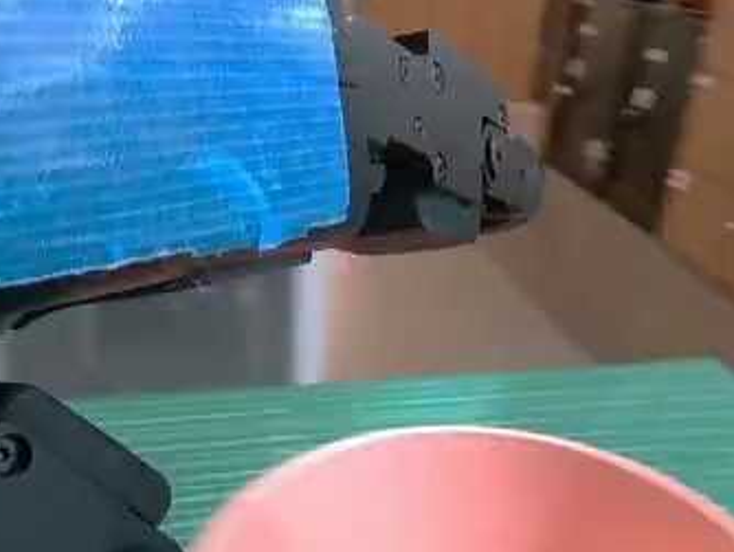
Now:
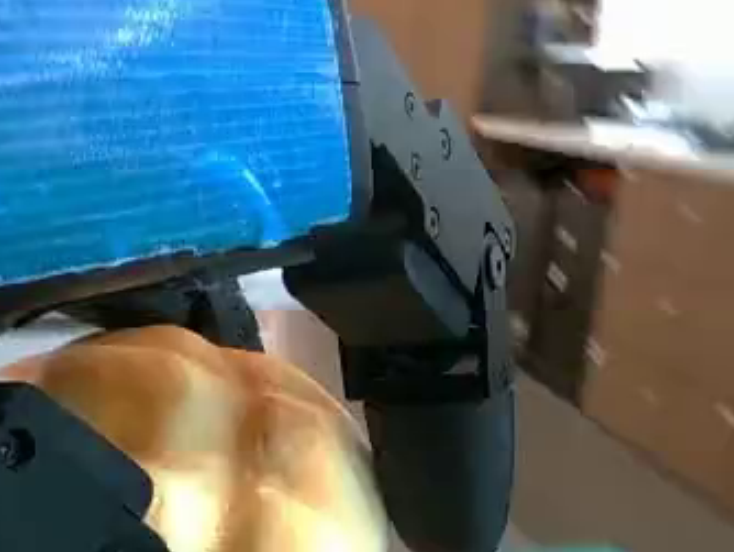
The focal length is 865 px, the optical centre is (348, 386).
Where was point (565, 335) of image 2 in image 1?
[647, 163]
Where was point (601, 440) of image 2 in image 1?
[678, 272]
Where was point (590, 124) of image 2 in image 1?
out of view
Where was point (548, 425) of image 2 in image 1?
[623, 252]
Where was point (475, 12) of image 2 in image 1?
out of view
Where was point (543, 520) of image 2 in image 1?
[616, 349]
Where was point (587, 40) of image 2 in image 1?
out of view
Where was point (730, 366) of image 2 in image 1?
out of view
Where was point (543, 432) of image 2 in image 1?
[619, 262]
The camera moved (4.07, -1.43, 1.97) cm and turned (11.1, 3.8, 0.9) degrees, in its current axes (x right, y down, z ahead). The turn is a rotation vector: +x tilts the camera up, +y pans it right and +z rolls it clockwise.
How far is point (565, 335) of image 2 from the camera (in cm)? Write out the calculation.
Same point in image 1: (647, 163)
Lens distortion: small
With the camera's turn undone = (647, 163) rotated by (-11.1, -3.8, -0.9) degrees = (574, 334)
Parallax in x = 574 − 565 = 9 px, too small to triangulate
Depth ≈ 286.7 cm
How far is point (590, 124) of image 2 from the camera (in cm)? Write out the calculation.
Same point in image 1: out of view, so can't triangulate
Depth ≈ 308.3 cm
